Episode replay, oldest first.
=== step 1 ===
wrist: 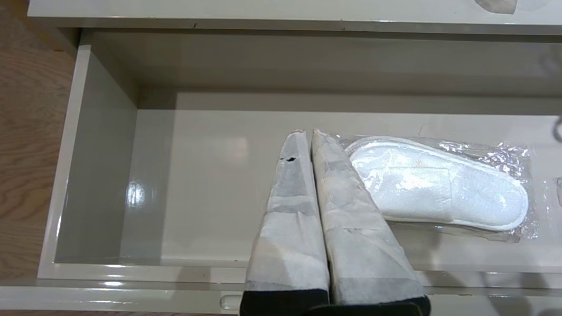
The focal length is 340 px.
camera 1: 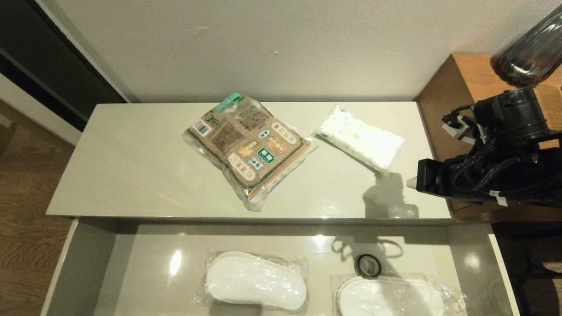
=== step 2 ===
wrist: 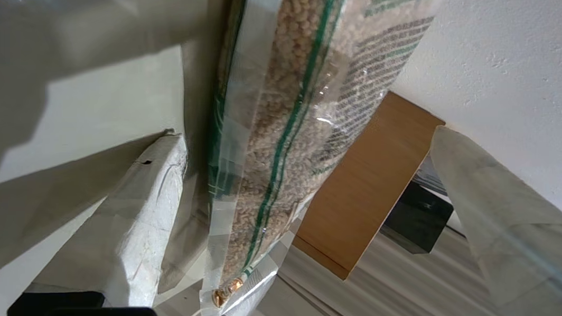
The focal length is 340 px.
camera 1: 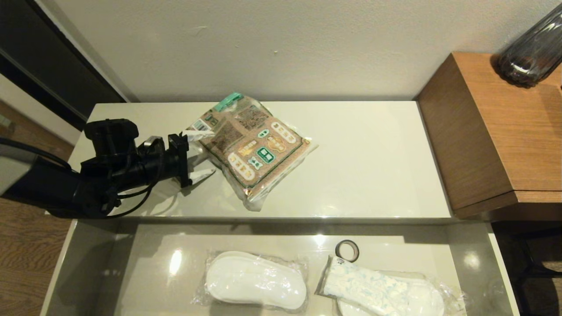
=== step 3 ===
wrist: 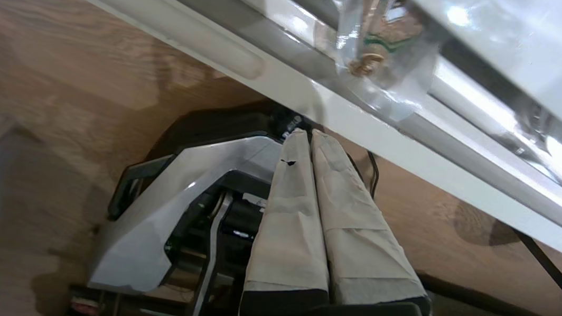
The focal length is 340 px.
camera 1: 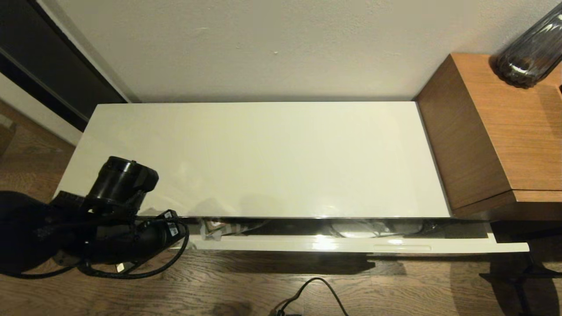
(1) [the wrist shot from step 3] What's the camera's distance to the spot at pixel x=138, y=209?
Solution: Roughly 0.712 meters.
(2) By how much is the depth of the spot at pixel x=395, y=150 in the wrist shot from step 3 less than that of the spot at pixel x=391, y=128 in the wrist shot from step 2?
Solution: 0.211 meters.
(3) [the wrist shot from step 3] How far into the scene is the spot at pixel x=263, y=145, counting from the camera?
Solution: Roughly 0.640 meters.
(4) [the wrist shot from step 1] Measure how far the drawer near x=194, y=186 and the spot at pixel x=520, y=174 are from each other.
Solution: Roughly 0.511 meters.
